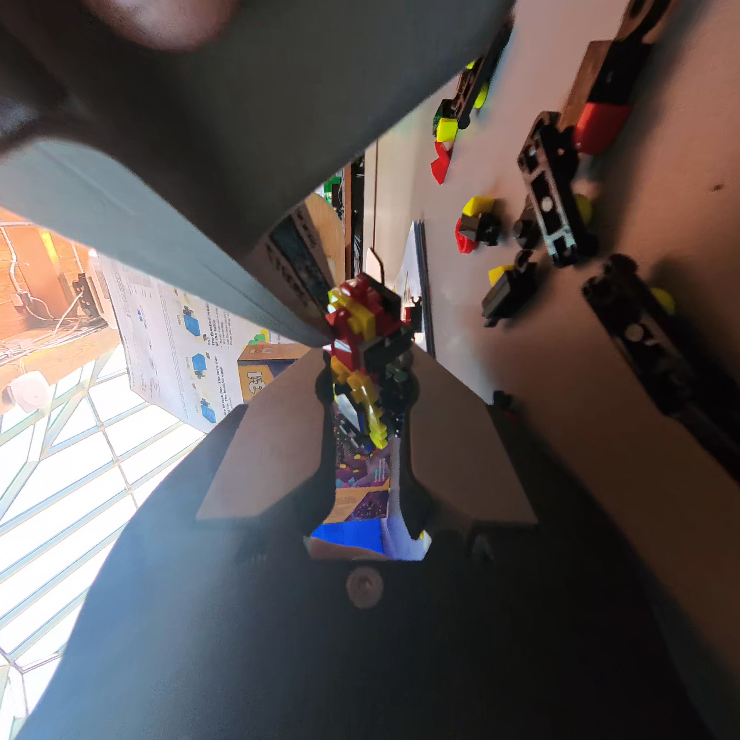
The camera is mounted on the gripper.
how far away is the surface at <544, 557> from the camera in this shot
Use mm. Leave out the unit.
57
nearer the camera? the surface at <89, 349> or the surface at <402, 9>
surface at <402, 9>
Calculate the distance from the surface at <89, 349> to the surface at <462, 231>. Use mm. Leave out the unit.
3562
